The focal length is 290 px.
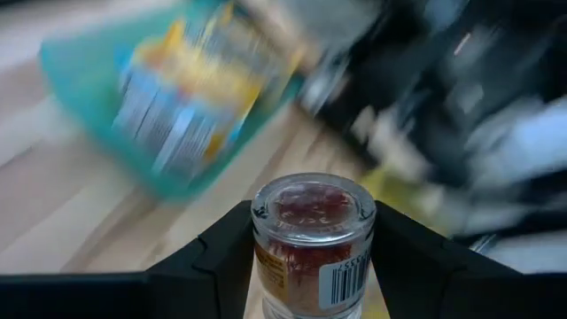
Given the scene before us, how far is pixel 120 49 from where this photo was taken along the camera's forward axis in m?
0.322

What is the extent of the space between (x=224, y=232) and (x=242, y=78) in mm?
292

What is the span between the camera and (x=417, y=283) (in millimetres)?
70

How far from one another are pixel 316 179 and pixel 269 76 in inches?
11.66

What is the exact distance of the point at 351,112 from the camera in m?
0.509

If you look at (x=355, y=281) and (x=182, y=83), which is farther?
(x=182, y=83)

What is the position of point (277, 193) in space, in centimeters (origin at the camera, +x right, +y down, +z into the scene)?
(-0.3, 1.1, 9.9)

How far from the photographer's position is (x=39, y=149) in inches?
10.33

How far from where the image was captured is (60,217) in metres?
0.253

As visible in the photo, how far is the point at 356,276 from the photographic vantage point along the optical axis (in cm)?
8.6

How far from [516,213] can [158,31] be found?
2.041 ft

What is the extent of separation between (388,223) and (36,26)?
0.401 m

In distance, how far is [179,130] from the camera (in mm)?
240

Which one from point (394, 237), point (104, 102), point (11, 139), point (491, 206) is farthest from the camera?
point (491, 206)

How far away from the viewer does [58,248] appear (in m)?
0.244

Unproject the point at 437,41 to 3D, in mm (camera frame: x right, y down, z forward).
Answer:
(223, -179, 420)

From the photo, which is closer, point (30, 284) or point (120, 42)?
point (30, 284)
